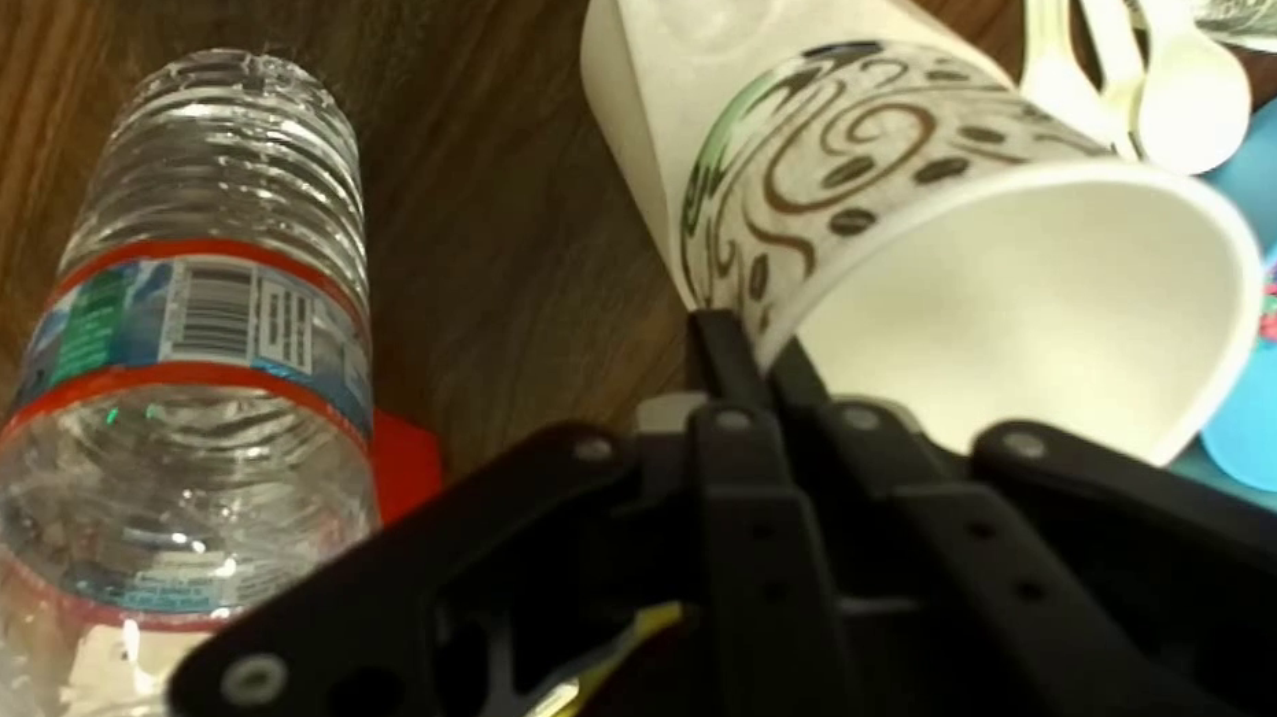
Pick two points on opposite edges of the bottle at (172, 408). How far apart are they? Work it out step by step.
Physical size ≈ 6.3 cm
Edge pixels: (24, 358), (370, 475)
Size in the image = √((370 − 24)² + (475 − 358)²) = 365 px
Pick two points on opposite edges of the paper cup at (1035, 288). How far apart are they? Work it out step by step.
Physical size ≈ 9.7 cm
Edge pixels: (704, 144), (1236, 375)
Size in the image = √((1236 − 704)² + (375 − 144)²) = 580 px
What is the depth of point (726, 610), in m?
0.086
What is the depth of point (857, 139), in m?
0.159
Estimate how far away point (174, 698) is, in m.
0.081
